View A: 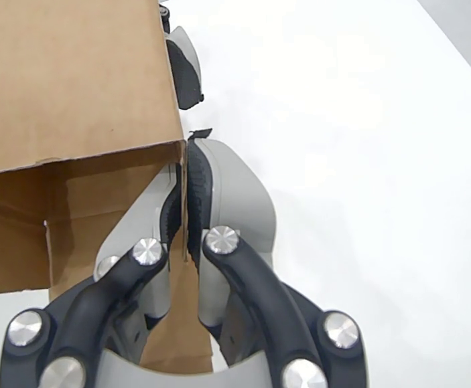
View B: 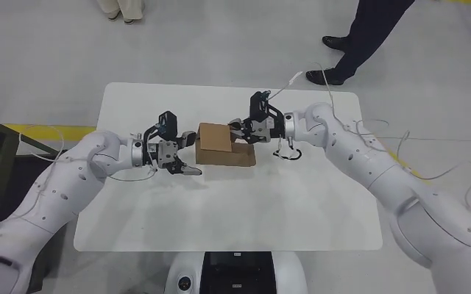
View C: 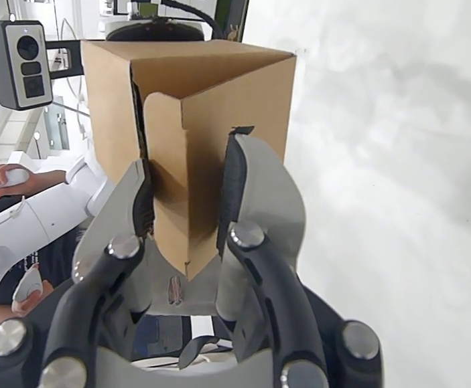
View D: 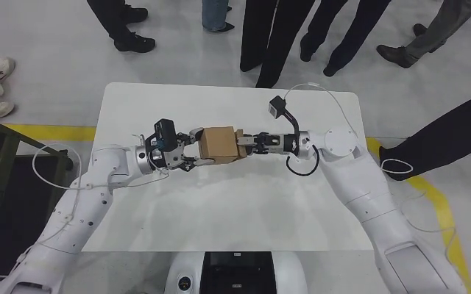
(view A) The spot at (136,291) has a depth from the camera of 7.7 centimeters.
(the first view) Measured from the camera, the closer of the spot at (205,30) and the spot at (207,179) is the spot at (207,179).
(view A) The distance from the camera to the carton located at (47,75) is 10.4 centimeters.
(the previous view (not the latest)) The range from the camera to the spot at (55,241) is 70.9 centimeters.
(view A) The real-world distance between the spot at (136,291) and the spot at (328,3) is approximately 47.2 centimeters.
